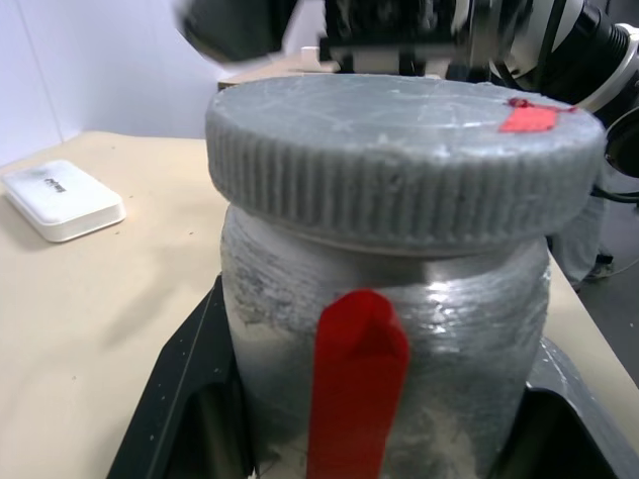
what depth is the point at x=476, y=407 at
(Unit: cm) Roughly 5.7 centimetres from the viewpoint.
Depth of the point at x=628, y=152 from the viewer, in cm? It's about 27.8 centimetres away.
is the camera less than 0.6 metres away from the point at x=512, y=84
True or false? true
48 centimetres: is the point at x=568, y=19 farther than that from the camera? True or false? false
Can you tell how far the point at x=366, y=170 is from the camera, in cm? 5.1 centimetres, roughly.
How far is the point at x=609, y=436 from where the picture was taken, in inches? Close to 2.2 inches.
